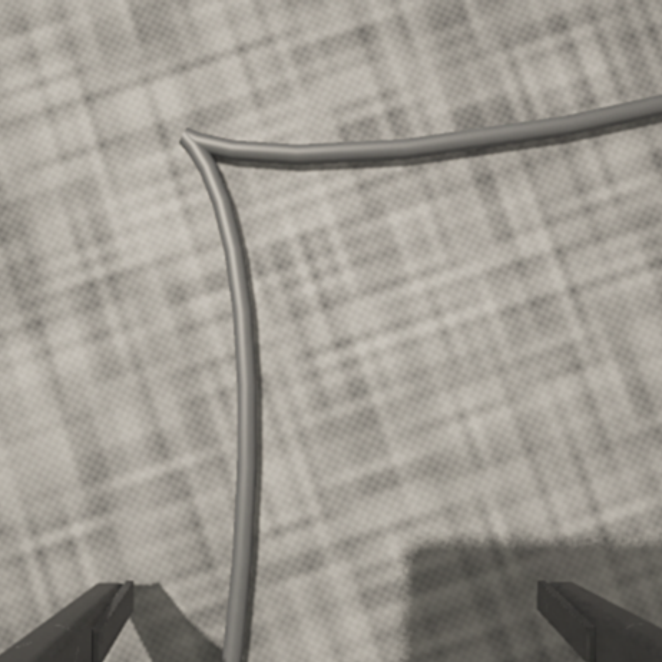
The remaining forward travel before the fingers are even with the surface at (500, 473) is 0.6 cm.
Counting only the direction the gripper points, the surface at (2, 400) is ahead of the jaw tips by 1.1 cm.
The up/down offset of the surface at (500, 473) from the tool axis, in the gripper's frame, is 2.4 cm up.
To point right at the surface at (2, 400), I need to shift 7.6 cm to the left and 4.0 cm up.
